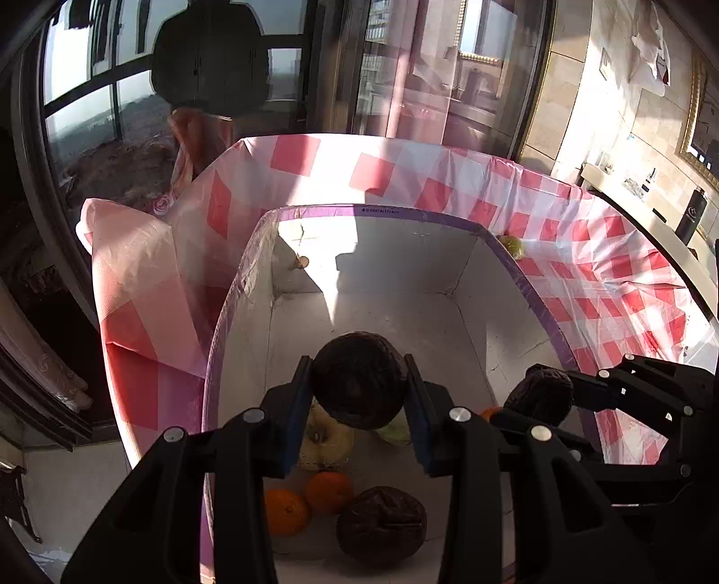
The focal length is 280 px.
- the camera and point (169, 307) less than 6 centimeters apart? Yes or no?
- No.
- Point (398, 94) is how far from the camera?
- 52.7 centimeters.
- Find the distance between point (129, 236) and the camera.
- 10.9 centimeters.
- Determine whether point (486, 124) is located at a distance greater than 100 centimeters from the camera. Yes or no?
- No.
- Order point (350, 59) and point (329, 442) by distance to the camera: which is closest?
- Point (329, 442).
- How far off is point (311, 306) from whoever took this picture?
- 32.9 centimeters.
- Roughly how far is point (129, 236) from point (350, 59) in the actual scene?
- 36.3 centimeters.
